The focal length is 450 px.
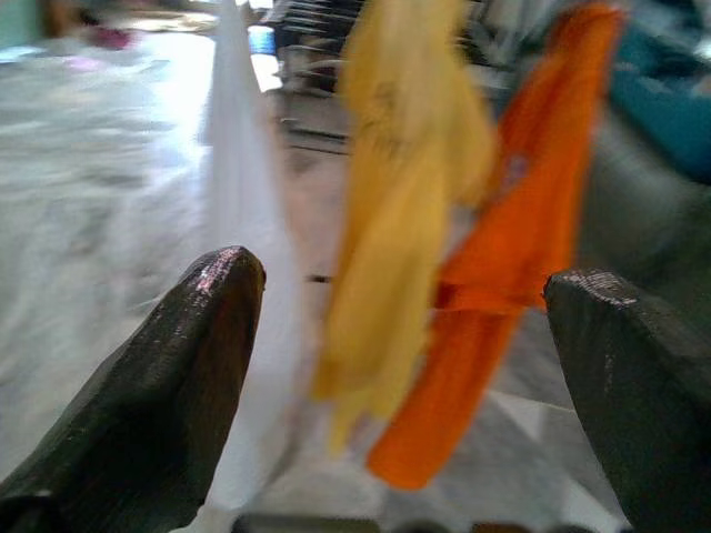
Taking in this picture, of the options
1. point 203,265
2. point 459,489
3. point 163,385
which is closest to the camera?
point 163,385

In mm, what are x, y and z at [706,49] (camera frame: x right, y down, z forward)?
(689, -417, 873)

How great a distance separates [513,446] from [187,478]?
95.5cm

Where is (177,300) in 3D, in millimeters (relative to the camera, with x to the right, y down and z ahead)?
(-29, 6, 73)

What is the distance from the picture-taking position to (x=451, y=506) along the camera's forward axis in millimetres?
796

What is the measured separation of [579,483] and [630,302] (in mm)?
966

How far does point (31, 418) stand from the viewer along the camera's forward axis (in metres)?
0.779

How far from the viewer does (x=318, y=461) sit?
0.818m

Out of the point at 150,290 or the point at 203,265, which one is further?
the point at 150,290

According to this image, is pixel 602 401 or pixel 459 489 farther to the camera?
pixel 459 489

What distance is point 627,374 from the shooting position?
7.1cm

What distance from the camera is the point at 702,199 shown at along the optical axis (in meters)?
0.826

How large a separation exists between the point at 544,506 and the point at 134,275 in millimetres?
966

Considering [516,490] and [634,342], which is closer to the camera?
[634,342]

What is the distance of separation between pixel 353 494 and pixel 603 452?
804 millimetres

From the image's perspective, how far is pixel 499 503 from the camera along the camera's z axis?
81.1cm

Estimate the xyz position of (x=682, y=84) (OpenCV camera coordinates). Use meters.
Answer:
(0.684, -0.369, 0.925)

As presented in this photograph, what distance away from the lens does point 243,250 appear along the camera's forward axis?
94 mm

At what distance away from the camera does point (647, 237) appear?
895 mm

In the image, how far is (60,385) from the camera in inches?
32.17

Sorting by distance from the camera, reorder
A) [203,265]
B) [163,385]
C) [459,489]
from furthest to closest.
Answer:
1. [459,489]
2. [203,265]
3. [163,385]

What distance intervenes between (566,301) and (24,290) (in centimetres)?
111.5
